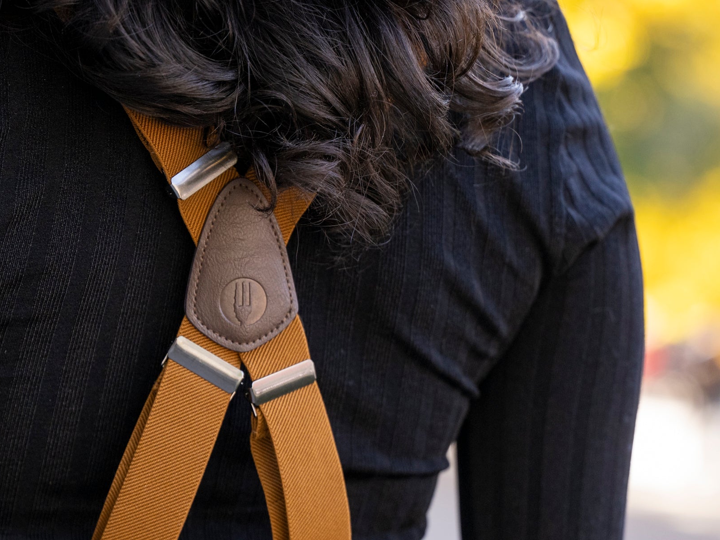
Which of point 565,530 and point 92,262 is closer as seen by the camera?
point 92,262

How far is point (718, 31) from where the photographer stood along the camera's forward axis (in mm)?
23613

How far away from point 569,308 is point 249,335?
0.36m

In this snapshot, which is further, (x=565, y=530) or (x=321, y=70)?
(x=565, y=530)

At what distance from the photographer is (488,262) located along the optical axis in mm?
1366

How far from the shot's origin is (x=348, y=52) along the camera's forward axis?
3.88ft

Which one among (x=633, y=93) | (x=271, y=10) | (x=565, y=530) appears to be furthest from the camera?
(x=633, y=93)

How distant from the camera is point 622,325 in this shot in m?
1.48

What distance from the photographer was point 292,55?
45.7 inches

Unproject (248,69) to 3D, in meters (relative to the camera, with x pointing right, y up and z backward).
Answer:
(-0.08, 0.14, -1.16)

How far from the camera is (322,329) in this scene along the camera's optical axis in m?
1.29

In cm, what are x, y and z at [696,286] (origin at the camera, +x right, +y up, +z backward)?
(737, -37, -3769)

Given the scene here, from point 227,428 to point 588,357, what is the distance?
37 centimetres

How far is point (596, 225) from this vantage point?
1.41 metres

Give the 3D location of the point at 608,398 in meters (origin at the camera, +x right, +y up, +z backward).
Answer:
(0.22, -0.11, -1.50)

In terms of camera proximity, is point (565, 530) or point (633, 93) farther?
point (633, 93)

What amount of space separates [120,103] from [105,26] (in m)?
0.07

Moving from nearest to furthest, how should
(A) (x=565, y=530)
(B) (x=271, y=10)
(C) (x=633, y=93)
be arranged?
(B) (x=271, y=10), (A) (x=565, y=530), (C) (x=633, y=93)

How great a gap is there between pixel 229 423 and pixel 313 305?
0.37 feet

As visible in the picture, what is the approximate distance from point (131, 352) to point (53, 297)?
0.07 meters

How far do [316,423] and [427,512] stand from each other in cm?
24

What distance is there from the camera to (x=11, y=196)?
115 cm

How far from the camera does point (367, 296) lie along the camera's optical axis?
1.31 metres
